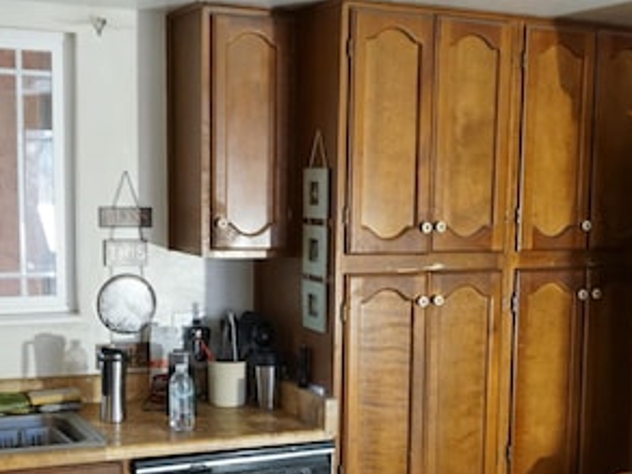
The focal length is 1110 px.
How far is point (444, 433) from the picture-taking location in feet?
11.3

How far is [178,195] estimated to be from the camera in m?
3.59

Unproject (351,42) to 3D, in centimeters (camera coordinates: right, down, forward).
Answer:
(11, -56, 327)

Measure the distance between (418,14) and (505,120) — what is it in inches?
17.3

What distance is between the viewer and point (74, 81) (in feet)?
11.7

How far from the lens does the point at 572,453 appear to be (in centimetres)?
366

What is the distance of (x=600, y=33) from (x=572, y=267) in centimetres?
77

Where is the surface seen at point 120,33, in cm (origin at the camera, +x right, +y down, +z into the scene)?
(-61, -63, 358)

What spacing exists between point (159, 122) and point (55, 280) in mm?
607

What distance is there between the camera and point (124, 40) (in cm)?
359

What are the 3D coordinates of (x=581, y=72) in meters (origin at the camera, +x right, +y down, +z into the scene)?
(0.86, -0.53, 3.61)

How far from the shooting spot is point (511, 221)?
11.6 ft

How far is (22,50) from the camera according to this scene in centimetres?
354

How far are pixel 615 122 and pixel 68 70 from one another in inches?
70.3

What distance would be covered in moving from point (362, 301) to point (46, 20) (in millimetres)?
1302

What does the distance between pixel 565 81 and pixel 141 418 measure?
67.6 inches

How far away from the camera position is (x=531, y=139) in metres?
3.54

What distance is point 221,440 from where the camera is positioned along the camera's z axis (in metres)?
3.12
